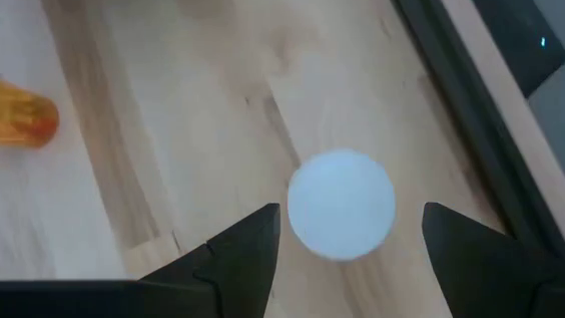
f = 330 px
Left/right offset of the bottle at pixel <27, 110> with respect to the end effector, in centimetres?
20.0 centimetres to the left.
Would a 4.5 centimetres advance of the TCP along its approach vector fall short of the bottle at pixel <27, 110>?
Yes.
